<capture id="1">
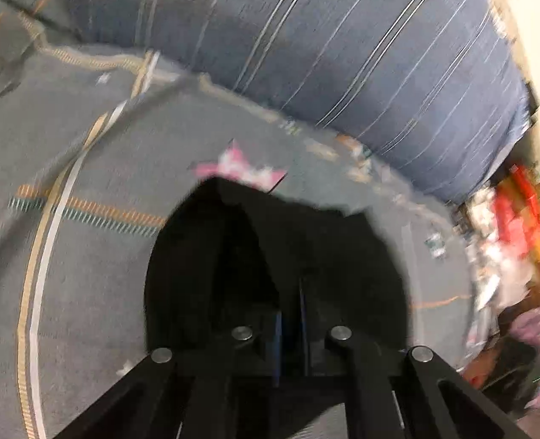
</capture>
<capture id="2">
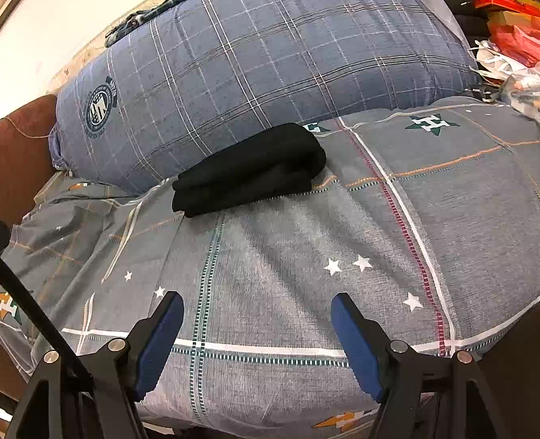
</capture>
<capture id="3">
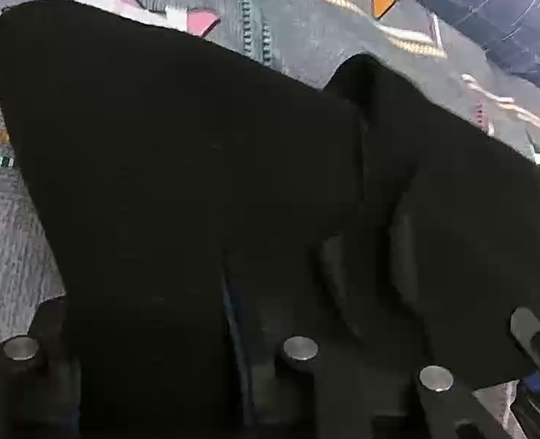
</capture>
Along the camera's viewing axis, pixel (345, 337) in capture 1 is 0.07 meters out.
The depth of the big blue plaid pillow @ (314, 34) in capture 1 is 0.28 meters.
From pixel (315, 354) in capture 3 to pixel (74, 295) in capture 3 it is 0.06 meters.
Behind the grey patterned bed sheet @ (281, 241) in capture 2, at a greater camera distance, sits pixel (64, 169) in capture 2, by 0.33 meters.
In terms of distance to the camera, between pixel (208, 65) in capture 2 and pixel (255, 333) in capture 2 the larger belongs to pixel (208, 65) in capture 2.
